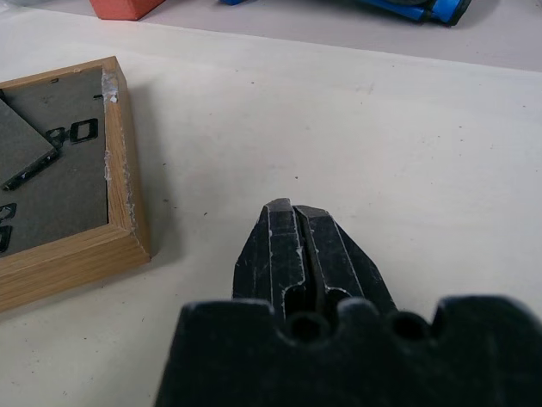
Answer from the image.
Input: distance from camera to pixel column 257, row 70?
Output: Around 8.7in.
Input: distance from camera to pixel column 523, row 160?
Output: Around 6.1in.
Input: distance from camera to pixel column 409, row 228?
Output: Around 5.3in.
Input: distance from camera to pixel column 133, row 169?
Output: Around 6.2in.
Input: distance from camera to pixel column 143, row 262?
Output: Around 5.2in.
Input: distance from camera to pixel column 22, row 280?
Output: Around 4.5in.
